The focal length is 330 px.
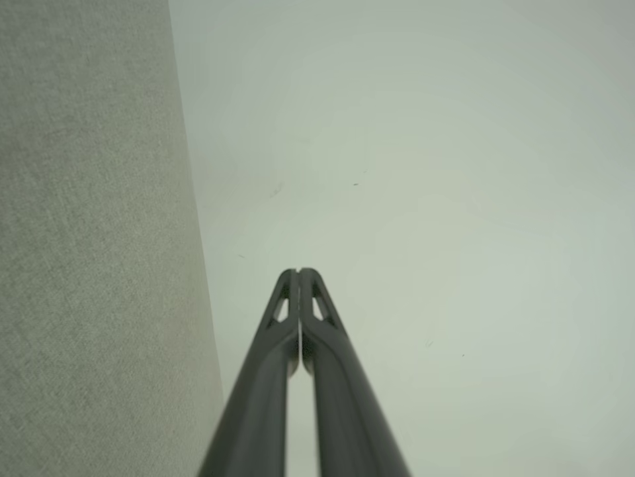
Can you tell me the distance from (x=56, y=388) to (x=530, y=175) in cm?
73.6

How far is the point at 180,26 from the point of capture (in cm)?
49.2

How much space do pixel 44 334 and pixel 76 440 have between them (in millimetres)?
65

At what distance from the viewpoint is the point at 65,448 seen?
152 millimetres

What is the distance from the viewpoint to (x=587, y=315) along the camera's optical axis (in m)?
0.77

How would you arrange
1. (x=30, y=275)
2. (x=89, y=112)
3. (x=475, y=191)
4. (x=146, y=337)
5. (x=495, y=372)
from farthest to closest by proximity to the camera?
(x=495, y=372) → (x=475, y=191) → (x=146, y=337) → (x=89, y=112) → (x=30, y=275)

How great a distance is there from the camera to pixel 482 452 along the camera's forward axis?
3.167 ft

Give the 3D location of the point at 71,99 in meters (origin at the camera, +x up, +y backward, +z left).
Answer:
(0.072, -0.153, 0.127)

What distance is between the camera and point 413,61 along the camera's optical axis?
1.761 ft

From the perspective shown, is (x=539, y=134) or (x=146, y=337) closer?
(x=146, y=337)

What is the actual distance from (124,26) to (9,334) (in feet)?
0.66

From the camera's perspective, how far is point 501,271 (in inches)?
28.20

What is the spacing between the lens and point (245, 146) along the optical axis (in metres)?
0.58

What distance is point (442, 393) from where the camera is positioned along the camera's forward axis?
873mm

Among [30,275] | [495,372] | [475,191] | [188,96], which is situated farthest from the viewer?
[495,372]

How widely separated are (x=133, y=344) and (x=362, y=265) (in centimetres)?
53.9

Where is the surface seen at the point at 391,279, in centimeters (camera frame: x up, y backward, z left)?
(-8.9, -72.2, -15.7)

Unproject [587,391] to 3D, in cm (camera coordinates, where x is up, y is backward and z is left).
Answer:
(-39.0, -86.8, -68.5)

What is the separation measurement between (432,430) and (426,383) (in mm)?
186

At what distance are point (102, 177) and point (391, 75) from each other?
501mm

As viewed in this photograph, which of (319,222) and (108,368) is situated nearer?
(108,368)

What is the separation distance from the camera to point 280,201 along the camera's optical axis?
2.083 feet

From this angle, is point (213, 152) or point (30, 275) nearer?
point (30, 275)
